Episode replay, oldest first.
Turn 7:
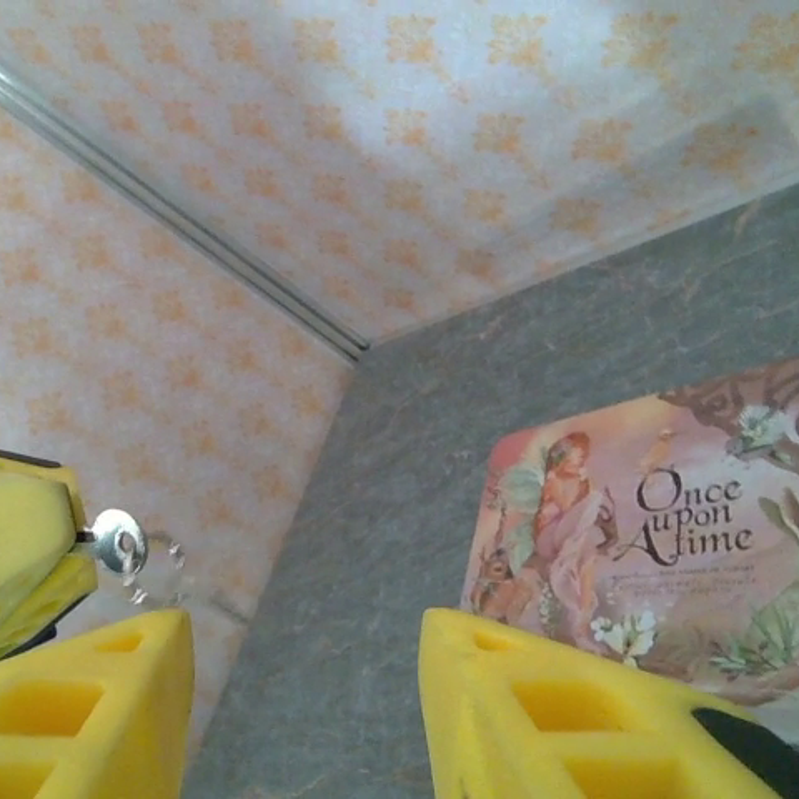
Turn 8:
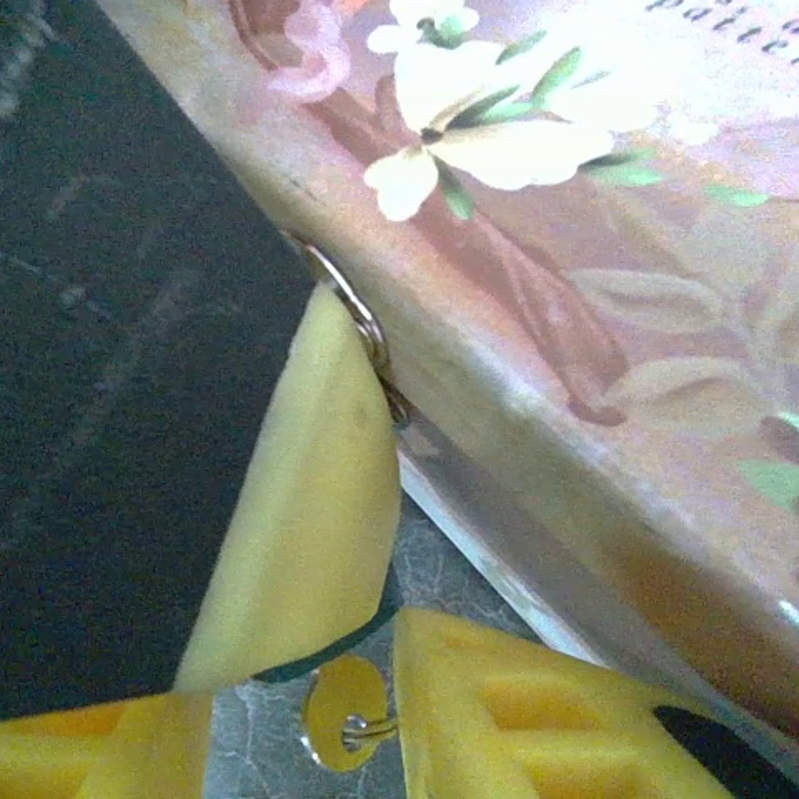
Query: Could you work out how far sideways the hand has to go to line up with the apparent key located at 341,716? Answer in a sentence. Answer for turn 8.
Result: The side offset from the fingertips to the apparent key located at 341,716 works out to 0.7 cm to the right.
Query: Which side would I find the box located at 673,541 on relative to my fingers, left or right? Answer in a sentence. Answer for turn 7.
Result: To center on the box located at 673,541, the arm must translate right.
